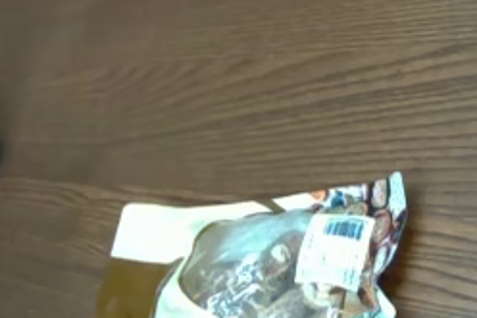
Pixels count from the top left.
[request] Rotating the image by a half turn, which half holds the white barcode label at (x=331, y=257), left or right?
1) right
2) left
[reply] 2
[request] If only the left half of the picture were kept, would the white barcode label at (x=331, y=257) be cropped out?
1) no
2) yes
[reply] 2
